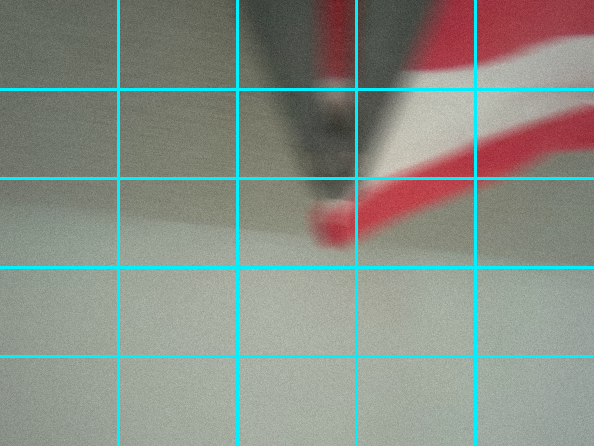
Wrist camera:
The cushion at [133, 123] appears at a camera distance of 169 mm.
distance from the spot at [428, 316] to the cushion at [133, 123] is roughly 401 mm
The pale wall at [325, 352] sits 353 mm from the camera.
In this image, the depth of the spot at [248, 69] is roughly 143 mm.
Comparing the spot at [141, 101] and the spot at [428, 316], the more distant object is the spot at [428, 316].
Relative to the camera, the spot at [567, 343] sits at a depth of 432 mm.
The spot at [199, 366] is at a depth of 319 mm.
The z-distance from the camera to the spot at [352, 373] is 347 mm.
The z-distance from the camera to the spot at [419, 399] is 347 mm.
